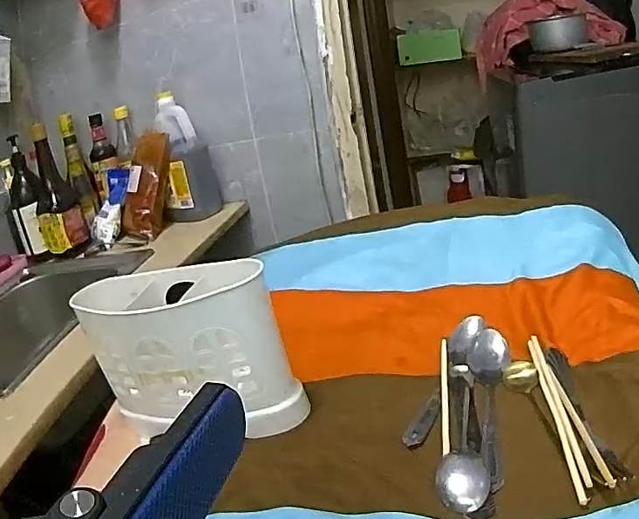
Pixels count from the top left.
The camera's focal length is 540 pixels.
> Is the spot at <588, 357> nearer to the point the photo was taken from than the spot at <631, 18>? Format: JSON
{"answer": true}
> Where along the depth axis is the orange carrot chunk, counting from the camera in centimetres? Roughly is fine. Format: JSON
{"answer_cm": null}
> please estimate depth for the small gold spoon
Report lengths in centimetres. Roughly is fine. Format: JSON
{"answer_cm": 39}
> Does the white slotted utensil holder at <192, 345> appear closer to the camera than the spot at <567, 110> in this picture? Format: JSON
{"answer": true}
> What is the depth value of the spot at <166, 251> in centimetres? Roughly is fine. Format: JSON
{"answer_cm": 91}
